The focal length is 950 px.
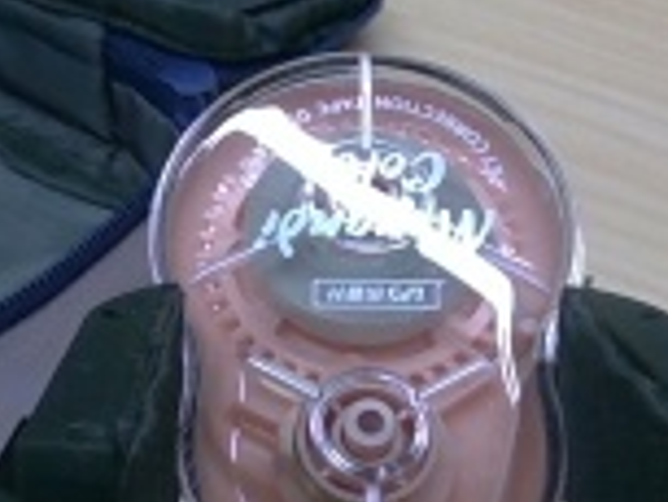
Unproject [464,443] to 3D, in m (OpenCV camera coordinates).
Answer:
(0.012, 0.018, 0.089)

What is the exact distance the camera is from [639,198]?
26.3 centimetres

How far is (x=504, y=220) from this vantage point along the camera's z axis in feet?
0.319

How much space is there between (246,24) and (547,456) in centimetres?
15.5

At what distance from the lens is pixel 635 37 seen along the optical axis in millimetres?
308

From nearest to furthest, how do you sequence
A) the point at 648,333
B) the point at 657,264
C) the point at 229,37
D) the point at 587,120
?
the point at 648,333, the point at 229,37, the point at 657,264, the point at 587,120

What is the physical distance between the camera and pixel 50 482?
0.067 metres

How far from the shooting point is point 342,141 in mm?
100

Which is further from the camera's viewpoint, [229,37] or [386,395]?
[229,37]

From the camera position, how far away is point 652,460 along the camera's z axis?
7.5 cm

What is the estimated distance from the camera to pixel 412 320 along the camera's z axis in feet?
0.303

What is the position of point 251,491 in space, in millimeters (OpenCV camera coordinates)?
(-8, 23, 88)

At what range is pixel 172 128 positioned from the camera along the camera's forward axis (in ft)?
0.743

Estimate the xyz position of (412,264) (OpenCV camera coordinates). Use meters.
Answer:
(0.008, 0.001, 0.094)

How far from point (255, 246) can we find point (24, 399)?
102 mm

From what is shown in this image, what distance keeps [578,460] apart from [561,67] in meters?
0.226

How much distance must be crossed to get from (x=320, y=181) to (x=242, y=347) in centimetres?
1.9

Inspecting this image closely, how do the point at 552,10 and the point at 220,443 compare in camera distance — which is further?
the point at 552,10

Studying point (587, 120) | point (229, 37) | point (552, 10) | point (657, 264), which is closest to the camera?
point (229, 37)

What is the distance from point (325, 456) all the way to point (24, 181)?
0.182 metres

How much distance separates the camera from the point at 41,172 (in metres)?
0.246

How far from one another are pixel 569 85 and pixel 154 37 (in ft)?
0.432
